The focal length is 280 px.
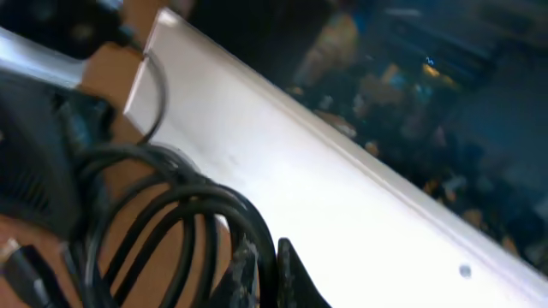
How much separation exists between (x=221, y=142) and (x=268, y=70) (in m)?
0.303

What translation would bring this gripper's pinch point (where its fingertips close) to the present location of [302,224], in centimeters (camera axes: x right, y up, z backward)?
(7.3, -13.4, -55.6)

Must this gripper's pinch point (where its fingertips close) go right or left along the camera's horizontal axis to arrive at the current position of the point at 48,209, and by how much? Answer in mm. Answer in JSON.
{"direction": "left", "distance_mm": 95}

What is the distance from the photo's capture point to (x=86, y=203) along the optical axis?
124mm

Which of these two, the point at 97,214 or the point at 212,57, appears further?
the point at 212,57

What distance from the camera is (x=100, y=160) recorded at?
135mm

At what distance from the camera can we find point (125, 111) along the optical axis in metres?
1.025

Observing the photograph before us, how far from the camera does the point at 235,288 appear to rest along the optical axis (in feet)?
0.203

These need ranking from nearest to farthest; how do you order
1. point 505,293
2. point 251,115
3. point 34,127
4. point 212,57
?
point 34,127 → point 505,293 → point 251,115 → point 212,57

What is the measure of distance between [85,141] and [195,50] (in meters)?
0.757

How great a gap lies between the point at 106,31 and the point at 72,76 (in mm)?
35

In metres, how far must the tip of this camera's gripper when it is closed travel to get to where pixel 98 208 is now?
0.085

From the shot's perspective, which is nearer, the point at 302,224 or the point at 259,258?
the point at 259,258

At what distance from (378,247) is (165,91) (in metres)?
0.766

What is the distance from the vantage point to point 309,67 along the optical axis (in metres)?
0.831

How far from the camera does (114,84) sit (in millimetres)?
936

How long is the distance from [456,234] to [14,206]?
1.947ft

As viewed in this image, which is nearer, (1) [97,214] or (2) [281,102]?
(1) [97,214]

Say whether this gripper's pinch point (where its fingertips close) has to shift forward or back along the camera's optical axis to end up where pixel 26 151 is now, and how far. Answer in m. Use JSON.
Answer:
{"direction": "forward", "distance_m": 0.023}

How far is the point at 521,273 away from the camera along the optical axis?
1.510ft

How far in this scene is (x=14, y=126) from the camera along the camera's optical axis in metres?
0.119

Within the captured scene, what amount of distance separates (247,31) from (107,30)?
34.62 inches

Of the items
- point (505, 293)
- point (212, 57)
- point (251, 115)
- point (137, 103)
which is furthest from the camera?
point (137, 103)

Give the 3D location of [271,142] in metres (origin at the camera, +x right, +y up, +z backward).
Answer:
(0.000, 0.025, -0.689)

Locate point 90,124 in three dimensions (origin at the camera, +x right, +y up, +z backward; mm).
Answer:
(-99, 15, -151)

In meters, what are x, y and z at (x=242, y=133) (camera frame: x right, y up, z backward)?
(-0.077, 0.052, -0.739)

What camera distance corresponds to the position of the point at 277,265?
7.3cm
